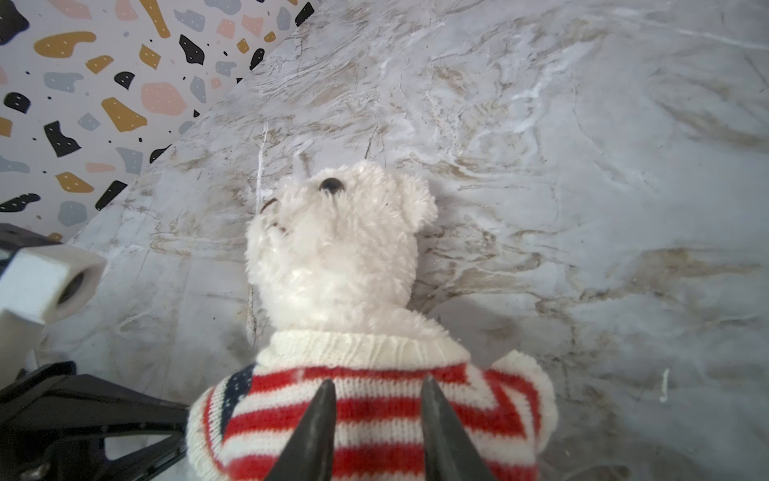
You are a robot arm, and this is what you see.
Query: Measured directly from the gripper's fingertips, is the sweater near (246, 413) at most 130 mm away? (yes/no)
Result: yes
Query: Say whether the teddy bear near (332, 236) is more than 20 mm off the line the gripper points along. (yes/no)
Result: yes
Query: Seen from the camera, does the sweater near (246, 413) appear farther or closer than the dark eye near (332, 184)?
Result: closer
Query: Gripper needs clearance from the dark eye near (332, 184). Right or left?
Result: right
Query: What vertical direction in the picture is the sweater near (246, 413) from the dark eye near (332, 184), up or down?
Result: down
